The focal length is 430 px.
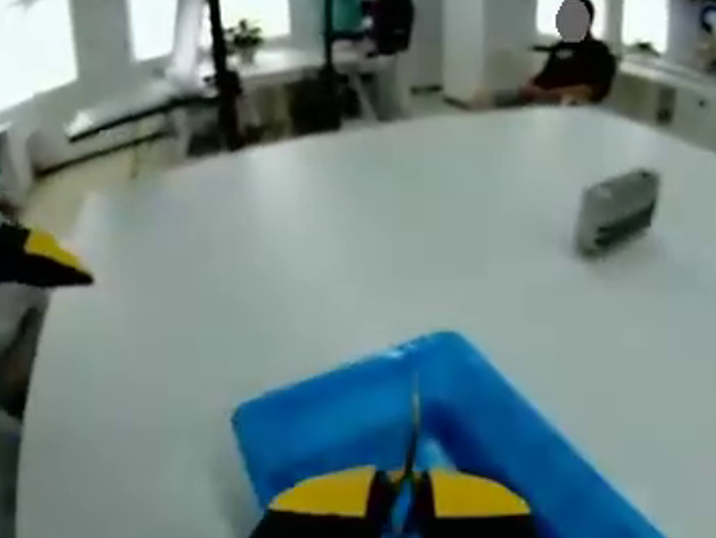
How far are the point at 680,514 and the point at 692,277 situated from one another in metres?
0.262

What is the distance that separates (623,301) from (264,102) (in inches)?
103.18

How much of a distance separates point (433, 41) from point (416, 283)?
4425 mm

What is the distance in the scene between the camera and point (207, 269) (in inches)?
15.37

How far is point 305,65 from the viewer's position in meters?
1.888

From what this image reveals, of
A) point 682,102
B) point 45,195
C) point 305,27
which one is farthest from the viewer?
point 305,27

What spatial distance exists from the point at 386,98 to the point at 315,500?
2423 millimetres

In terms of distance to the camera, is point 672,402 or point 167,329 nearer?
point 672,402

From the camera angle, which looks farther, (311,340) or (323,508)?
(311,340)

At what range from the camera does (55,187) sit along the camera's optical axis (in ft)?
9.944

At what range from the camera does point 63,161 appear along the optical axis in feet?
11.134

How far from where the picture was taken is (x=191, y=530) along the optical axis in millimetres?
180

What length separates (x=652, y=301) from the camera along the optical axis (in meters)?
0.304

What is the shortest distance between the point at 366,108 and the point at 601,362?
6.991ft

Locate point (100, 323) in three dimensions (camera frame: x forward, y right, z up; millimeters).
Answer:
(327, -226, -48)

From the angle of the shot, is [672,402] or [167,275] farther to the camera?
[167,275]

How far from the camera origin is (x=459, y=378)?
216 mm

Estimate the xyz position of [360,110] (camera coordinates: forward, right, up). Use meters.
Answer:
(2.211, 0.001, 0.850)

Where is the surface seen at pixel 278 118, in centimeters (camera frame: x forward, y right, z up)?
(258.6, -51.4, 94.4)

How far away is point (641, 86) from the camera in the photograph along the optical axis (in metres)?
2.554

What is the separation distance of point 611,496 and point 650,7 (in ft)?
21.719

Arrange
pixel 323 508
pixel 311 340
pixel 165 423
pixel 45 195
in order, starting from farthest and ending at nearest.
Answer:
1. pixel 45 195
2. pixel 311 340
3. pixel 165 423
4. pixel 323 508

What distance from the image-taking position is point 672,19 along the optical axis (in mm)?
4022
